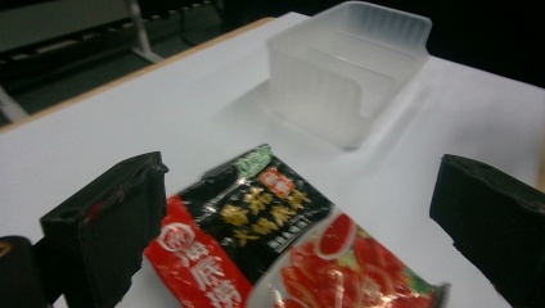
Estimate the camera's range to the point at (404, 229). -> 25.6 centimeters.
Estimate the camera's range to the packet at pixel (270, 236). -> 22.0 centimeters.
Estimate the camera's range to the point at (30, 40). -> 132.1 centimeters.
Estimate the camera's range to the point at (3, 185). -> 27.0 centimeters.
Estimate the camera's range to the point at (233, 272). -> 19.3 centimeters.
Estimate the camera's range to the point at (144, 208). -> 7.5 centimeters.
